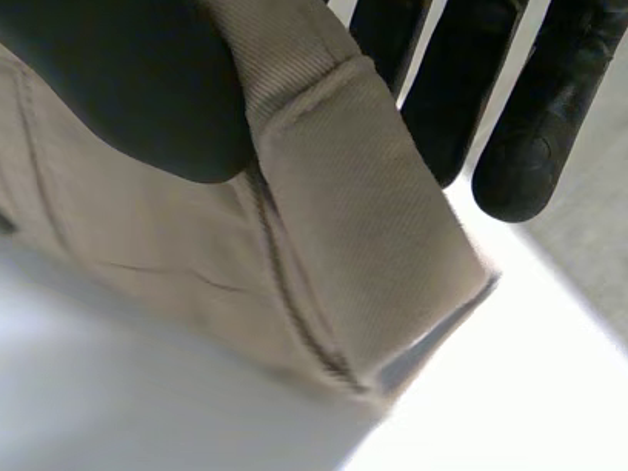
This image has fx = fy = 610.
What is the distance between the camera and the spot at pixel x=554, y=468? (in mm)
328 mm.
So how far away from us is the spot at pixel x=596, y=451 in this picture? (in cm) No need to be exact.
38 cm.
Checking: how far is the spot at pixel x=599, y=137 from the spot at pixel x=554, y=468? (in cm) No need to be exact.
37 cm.
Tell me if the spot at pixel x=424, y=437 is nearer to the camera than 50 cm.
Yes.
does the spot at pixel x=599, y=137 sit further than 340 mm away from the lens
Yes.
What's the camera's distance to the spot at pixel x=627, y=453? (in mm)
410 mm.
